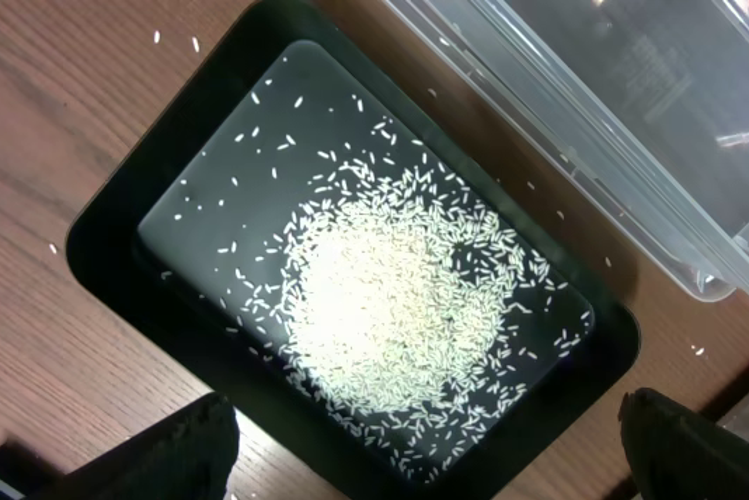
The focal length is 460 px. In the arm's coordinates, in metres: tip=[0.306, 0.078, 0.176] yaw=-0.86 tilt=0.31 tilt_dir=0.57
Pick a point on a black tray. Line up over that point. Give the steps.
Black tray: at (105, 252)
Spot straight below the gripper: (410, 263)
Offset right in the image ≈ -0.172 m
Offset up in the image ≈ 0.007 m
Image right, in the arm's axes = (cos(yaw), sin(yaw)) = (cos(-0.86), sin(-0.86)) = (0.652, -0.758)
Image up, in the arm's axes = (-sin(yaw), cos(yaw)) = (0.758, 0.652)
Move = offset right · image right + offset up · image up = -0.172 · (0.652, -0.758) + 0.007 · (0.758, 0.652) = (-0.107, 0.135) m
New position = tip + move = (0.306, 0.078) + (-0.107, 0.135) = (0.199, 0.213) m
Length of the move = √((-0.107)² + 0.135²) = 0.172 m
Lined up already (within 0.02 m)? 0.172 ≥ 0.02, so no
